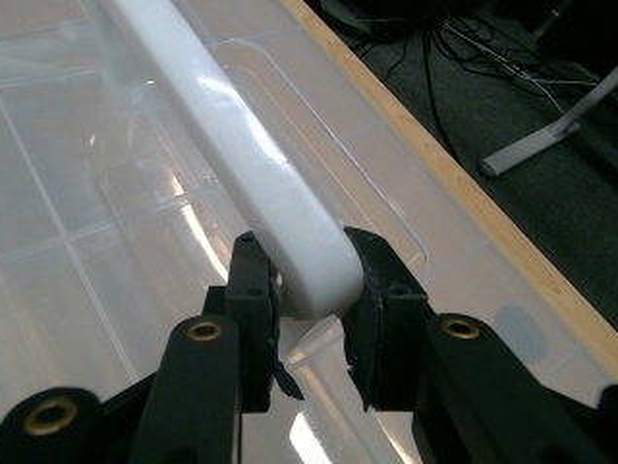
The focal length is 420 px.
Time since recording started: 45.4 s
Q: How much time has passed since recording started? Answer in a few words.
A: 45.4 seconds
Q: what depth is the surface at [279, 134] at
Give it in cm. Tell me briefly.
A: About 39.8cm.
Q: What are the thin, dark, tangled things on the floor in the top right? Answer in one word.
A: Cables
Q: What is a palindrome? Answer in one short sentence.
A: A palindrome is a word or phrase that reads the same forwards and backwards.
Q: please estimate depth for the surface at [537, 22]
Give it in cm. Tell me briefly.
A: Estimated at 181.6cm.
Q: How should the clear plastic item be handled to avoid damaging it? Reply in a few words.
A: Gently, without bending or scratching it
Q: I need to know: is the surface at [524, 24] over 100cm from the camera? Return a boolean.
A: true
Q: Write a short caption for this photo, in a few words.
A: Black gripper holding a white bar
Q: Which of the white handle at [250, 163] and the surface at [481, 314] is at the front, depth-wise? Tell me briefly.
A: That's the white handle at [250, 163].
